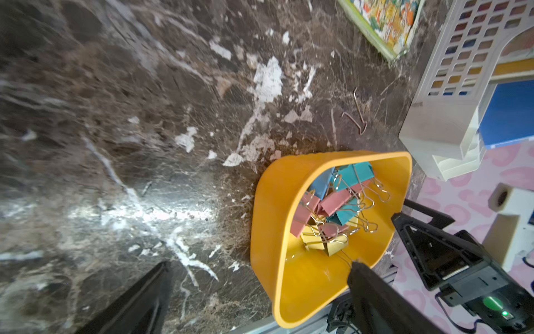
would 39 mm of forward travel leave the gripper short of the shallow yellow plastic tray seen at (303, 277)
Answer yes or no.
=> yes
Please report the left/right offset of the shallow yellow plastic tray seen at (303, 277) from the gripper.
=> right by 5.5 cm
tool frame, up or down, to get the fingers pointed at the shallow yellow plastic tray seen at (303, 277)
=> down
